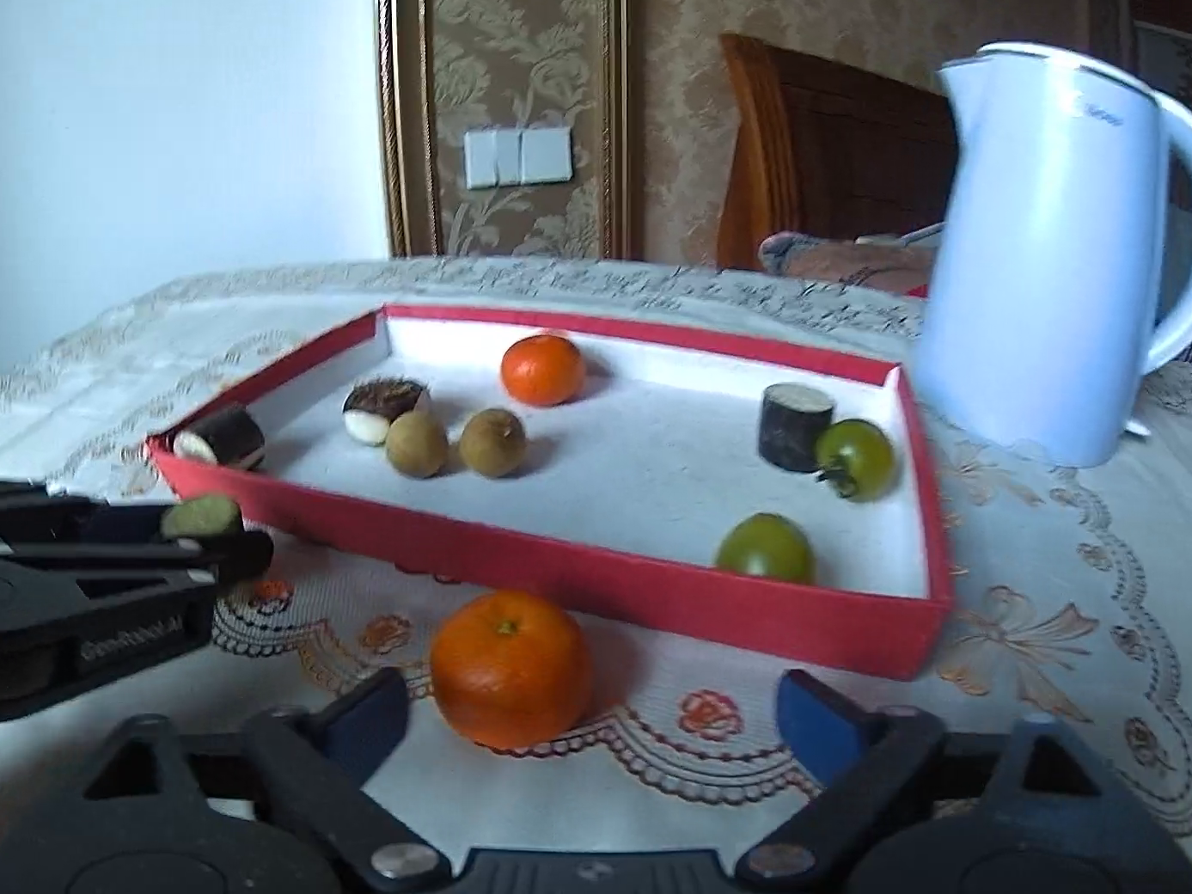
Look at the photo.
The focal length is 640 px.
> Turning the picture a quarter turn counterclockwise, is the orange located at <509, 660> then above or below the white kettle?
Below.
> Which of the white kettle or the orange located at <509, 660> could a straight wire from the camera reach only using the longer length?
The white kettle.
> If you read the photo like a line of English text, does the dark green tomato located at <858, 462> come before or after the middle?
After.
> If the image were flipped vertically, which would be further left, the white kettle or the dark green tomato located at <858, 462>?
The dark green tomato.
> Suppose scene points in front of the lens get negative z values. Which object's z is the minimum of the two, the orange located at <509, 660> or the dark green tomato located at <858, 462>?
The dark green tomato.
